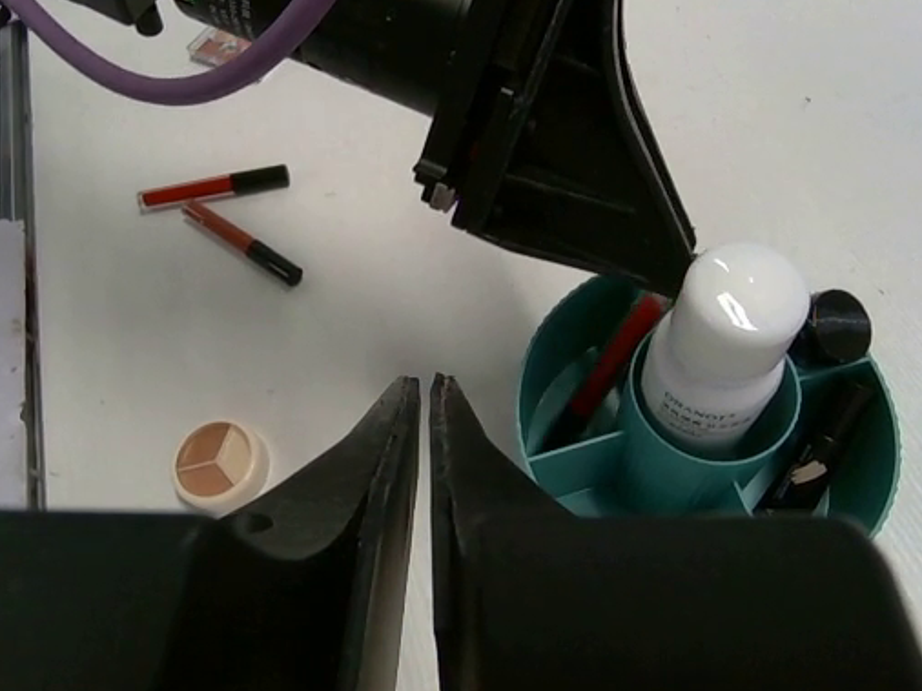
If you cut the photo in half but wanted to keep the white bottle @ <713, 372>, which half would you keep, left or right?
Right
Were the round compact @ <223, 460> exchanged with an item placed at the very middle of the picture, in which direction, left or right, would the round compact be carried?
Right
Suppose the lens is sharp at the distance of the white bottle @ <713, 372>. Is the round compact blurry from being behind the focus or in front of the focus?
Behind the focus
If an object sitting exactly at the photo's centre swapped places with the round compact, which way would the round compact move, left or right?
Right
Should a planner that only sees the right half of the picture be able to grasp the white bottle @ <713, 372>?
Yes
